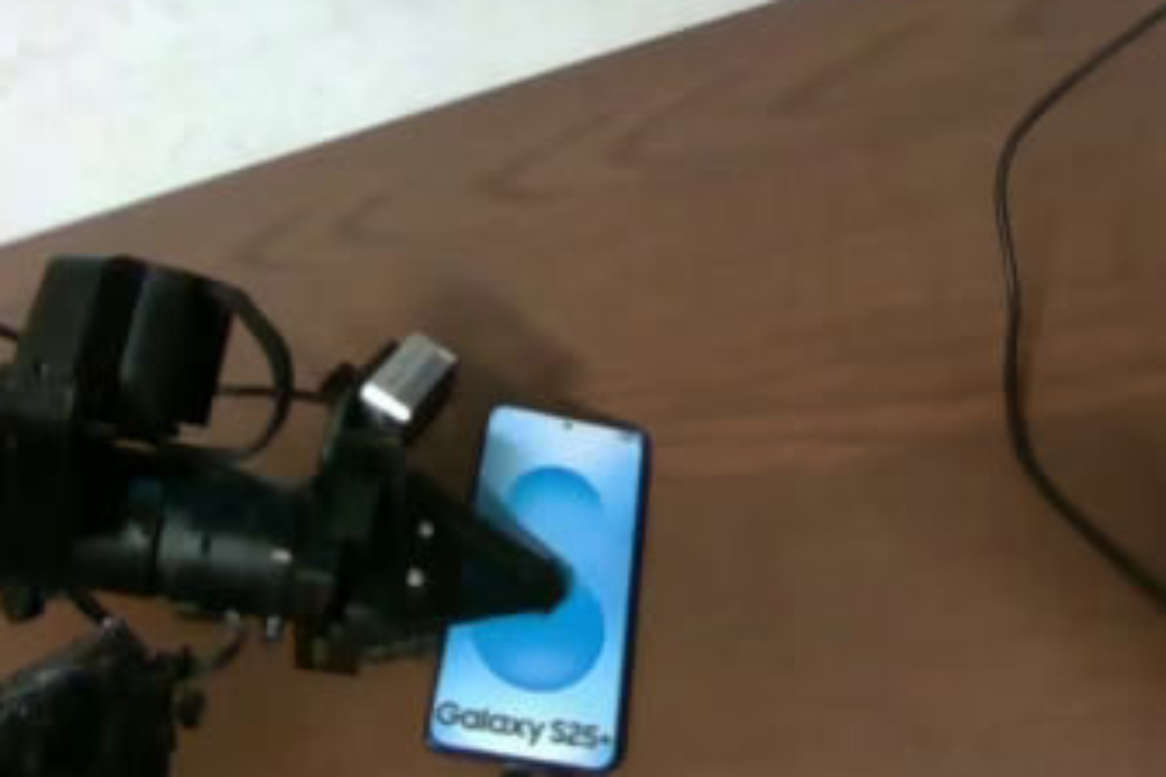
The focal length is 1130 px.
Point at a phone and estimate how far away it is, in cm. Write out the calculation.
Pixel: (532, 667)
Opposite edges: (521, 761), (578, 422)
Size in the image = √((578 - 521)² + (761 - 422)²) = 344 px
Real size ≈ 14.8 cm
Depth = focal length · real size / size in the image = 1130 · 14.8 / 344 = 48.6 cm
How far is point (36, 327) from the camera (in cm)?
41.4
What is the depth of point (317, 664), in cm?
43.7
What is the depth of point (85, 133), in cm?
81.6
